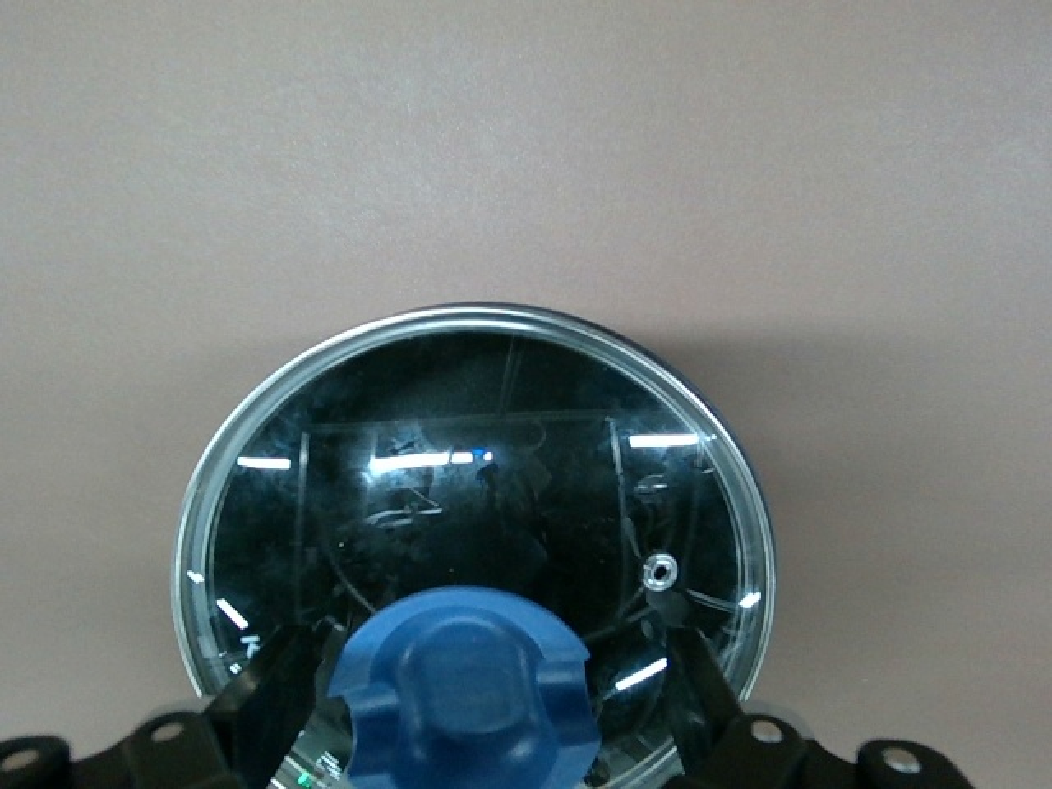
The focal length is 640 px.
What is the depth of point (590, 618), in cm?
17.8
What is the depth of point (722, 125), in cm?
23.6
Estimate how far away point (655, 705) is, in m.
0.184
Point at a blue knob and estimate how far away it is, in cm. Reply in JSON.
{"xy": [462, 686], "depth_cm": 14.0}
